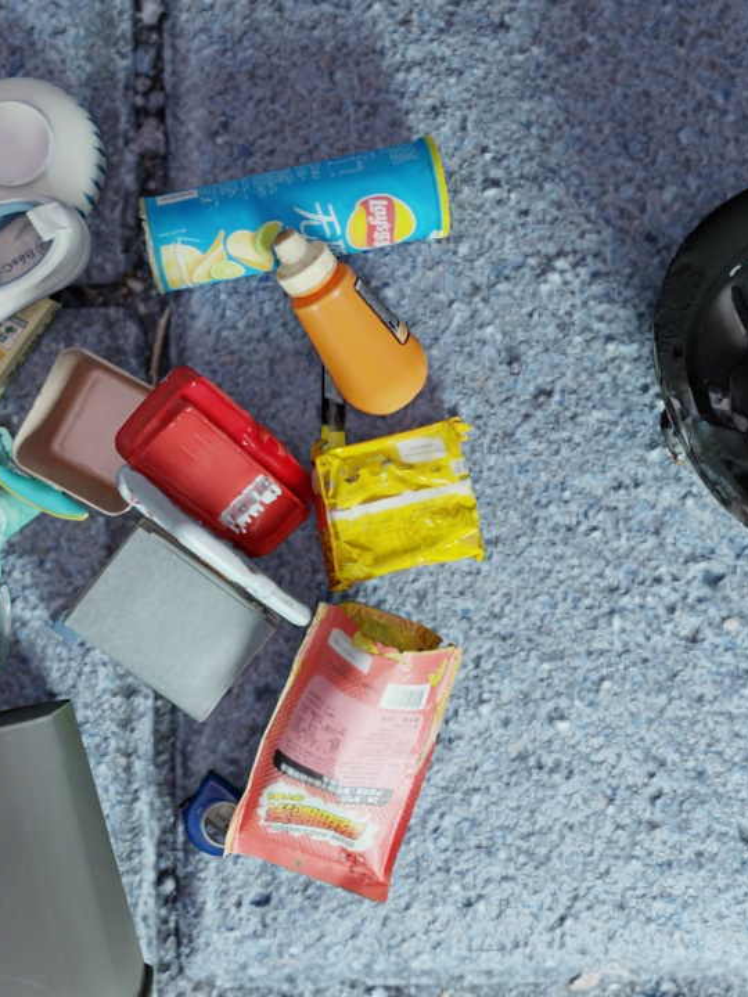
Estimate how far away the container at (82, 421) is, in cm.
89.2
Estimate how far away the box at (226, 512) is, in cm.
84.4
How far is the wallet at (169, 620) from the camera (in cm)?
93.5
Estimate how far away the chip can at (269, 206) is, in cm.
90.1
